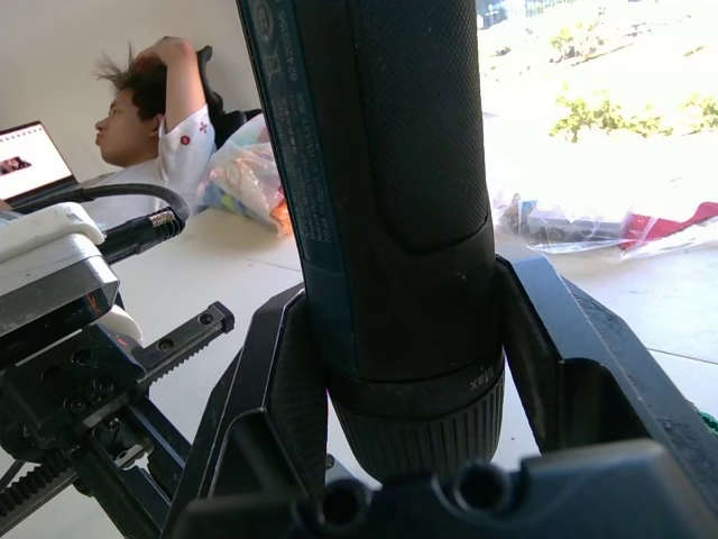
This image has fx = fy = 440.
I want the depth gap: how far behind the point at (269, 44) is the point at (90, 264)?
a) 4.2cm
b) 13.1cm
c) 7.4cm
c) 7.4cm
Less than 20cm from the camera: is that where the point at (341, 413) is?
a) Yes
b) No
a) Yes
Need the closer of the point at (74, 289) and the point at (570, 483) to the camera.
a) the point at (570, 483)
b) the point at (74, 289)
a) the point at (570, 483)
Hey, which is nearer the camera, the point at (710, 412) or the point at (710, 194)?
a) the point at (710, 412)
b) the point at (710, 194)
a) the point at (710, 412)
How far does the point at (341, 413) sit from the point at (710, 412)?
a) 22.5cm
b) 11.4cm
a) 22.5cm
